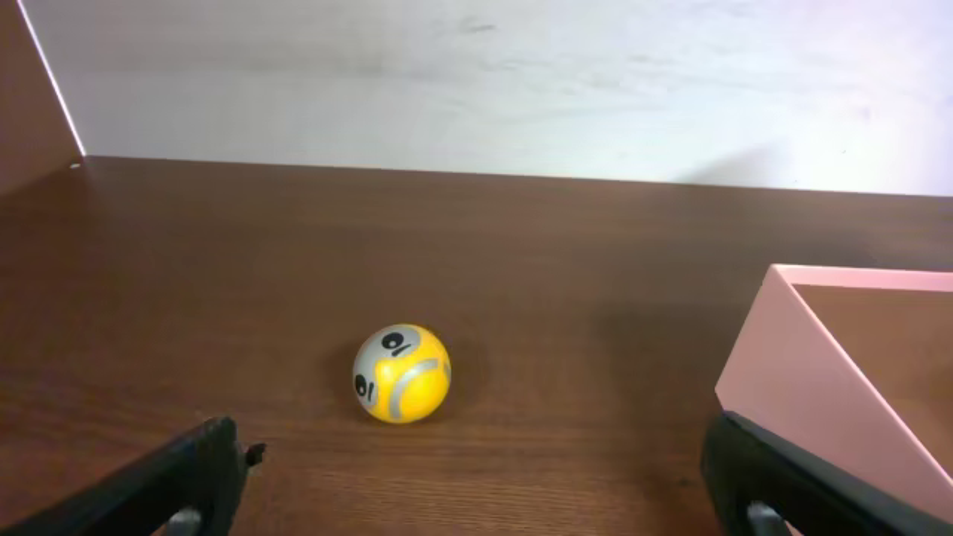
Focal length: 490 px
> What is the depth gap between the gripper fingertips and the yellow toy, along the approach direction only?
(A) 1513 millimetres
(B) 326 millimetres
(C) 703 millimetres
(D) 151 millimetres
D
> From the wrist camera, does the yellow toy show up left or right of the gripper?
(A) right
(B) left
B
